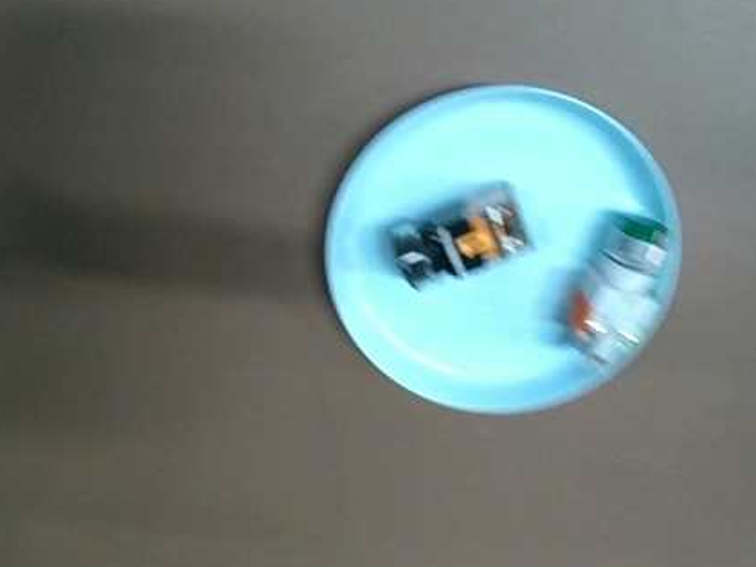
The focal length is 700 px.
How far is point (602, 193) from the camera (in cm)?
36.9
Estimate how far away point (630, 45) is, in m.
0.337
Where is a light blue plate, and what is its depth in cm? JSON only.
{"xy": [476, 342], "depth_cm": 41.5}
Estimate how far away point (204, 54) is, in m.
0.348
